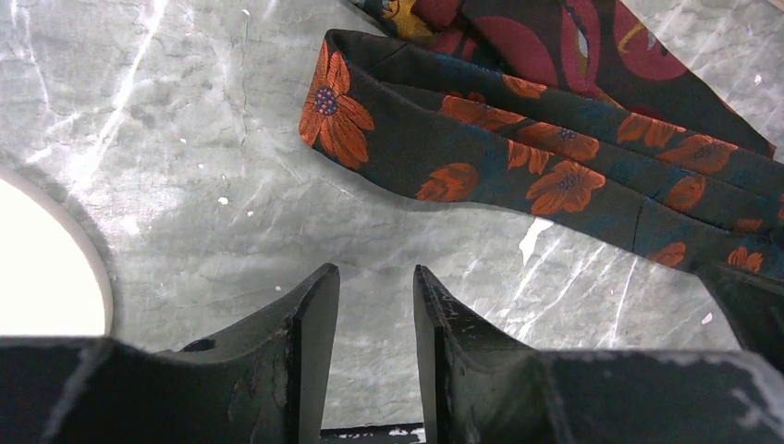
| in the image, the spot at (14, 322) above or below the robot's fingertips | below |
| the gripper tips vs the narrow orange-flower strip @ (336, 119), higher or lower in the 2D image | lower |
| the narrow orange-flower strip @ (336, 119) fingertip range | 5.6 centimetres |
